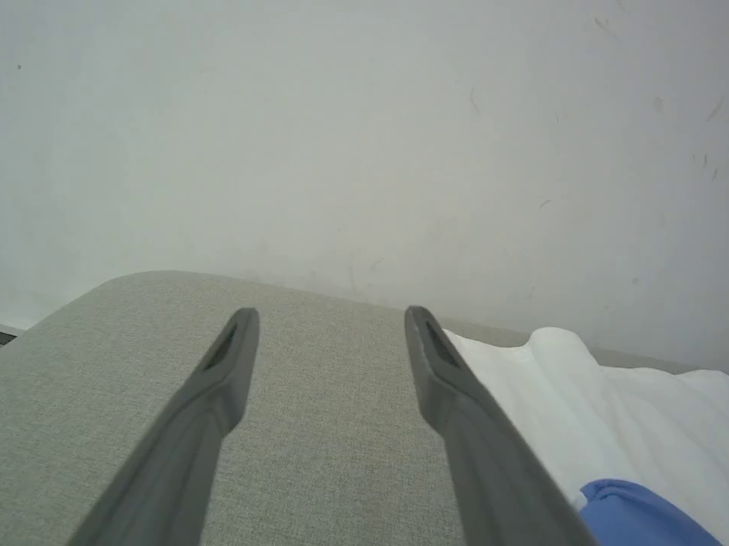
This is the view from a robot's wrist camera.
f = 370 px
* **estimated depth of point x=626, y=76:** 16.3 inches
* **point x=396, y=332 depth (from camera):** 15.1 inches
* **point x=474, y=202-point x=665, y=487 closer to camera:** Point x=665, y=487
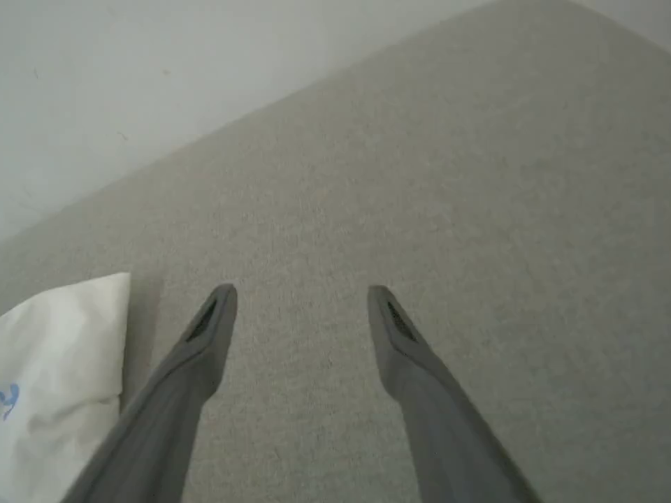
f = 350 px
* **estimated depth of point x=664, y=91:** 8.6 inches
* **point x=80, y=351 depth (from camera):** 8.3 inches
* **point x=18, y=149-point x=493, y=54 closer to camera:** Point x=493, y=54
